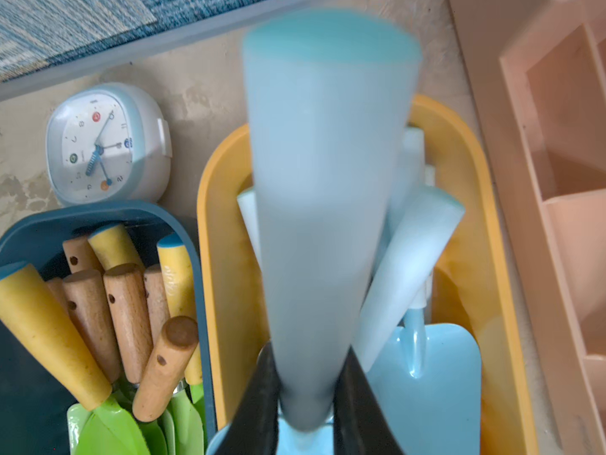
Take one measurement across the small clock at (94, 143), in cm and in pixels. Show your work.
True size ≈ 10.3 cm
Endpoints: (45, 146), (170, 140)
Size in the image = sqrt((170 - 45)^2 + (146 - 140)^2) = 125 px
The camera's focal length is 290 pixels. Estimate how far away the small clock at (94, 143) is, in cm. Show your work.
Distance = focal length * true size / size in the image = 290 * 10.3 / 125 = 23.9 cm
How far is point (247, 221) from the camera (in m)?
0.210
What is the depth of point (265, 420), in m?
0.065
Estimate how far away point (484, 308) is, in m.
0.162
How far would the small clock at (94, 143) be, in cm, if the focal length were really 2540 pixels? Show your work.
Distance = focal length * true size / size in the image = 2540 * 10.3 / 125 = 209.3 cm
